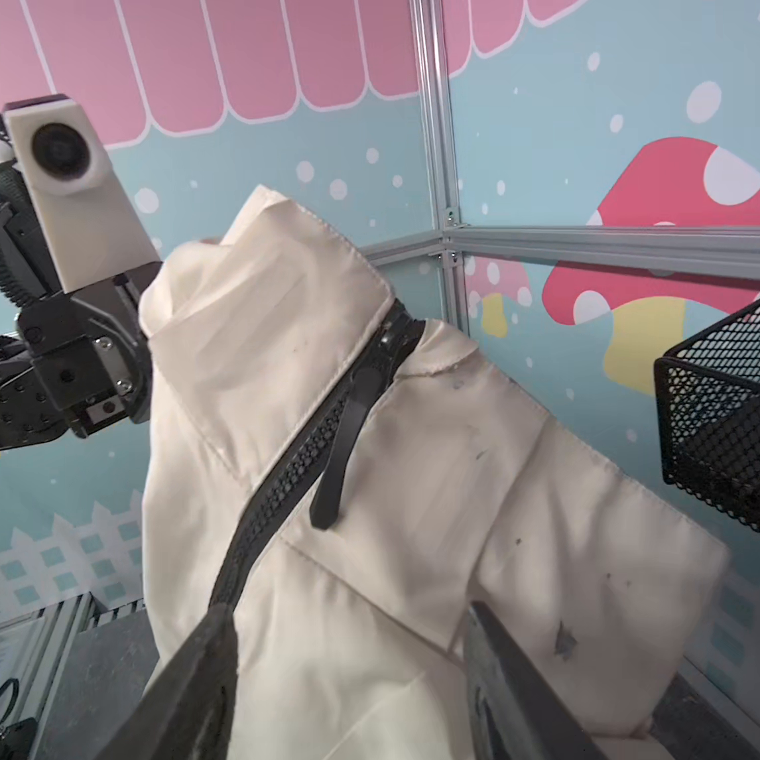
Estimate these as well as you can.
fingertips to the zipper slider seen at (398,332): 9 cm
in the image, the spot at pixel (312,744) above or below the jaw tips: below
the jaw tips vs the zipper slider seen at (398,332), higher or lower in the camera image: lower
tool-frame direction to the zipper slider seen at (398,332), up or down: up
